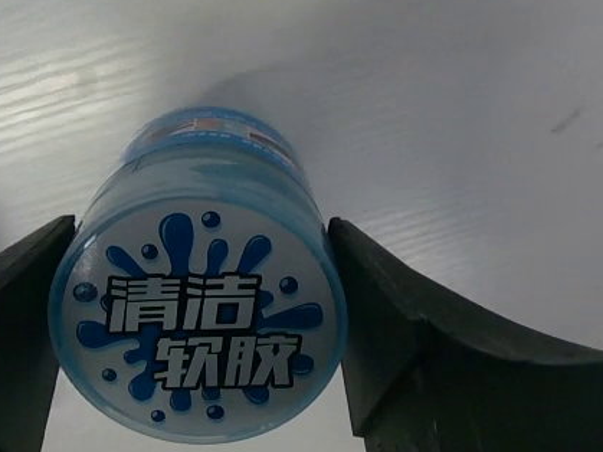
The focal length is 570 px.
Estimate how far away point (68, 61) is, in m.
0.208
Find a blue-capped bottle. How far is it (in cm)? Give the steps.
Pixel: (197, 307)
Edge pixels: (49, 320), (328, 241)
Span in pixels = sqrt((328 - 49)^2 + (320 - 241)^2) = 290 px
Physical span ≈ 6.0 cm
Depth = focal length * physical span / span in pixels = 570 * 6.0 / 290 = 11.8 cm
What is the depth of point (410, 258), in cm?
22.5
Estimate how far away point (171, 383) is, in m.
0.121
